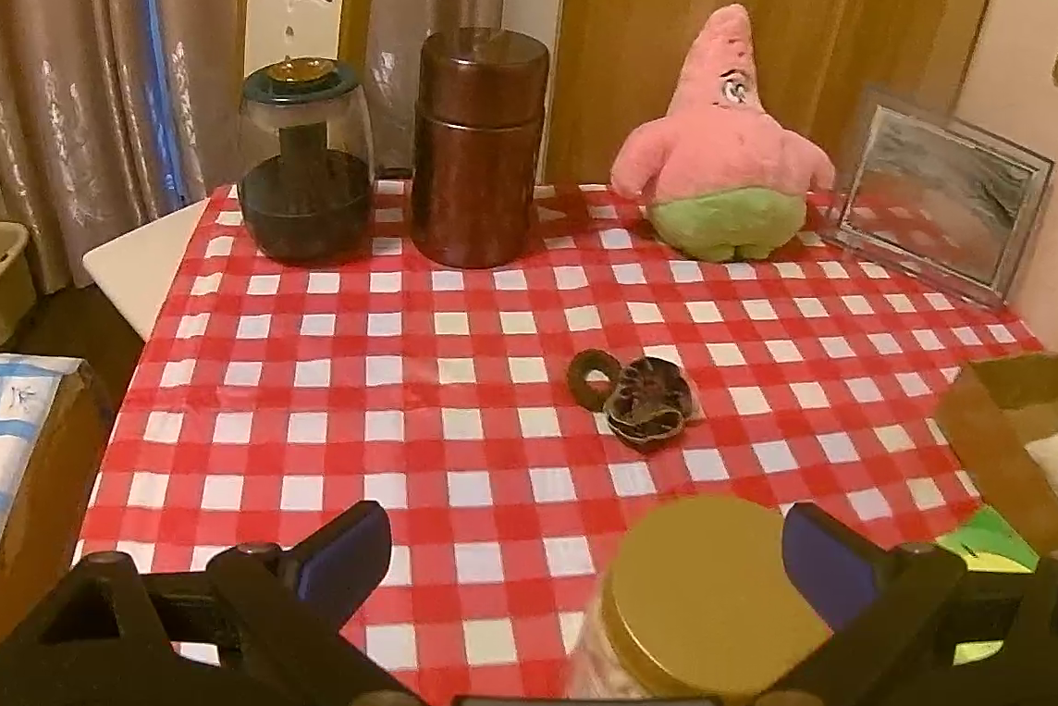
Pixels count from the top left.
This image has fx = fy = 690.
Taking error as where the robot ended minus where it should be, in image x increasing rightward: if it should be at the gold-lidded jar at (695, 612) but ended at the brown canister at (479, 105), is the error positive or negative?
negative

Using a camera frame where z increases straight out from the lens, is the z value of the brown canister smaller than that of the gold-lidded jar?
no

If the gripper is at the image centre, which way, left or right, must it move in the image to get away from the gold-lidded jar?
left

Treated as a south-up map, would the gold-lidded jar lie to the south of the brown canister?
no

